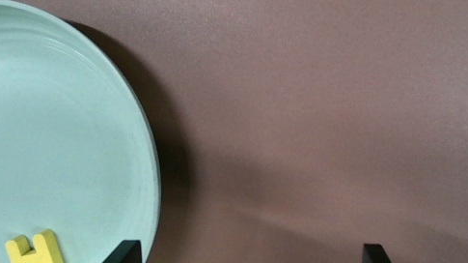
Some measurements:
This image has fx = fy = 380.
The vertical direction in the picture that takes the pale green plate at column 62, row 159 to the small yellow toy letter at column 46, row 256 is down.
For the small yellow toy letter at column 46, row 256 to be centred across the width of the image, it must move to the right.
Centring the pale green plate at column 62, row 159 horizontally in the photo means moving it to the right.
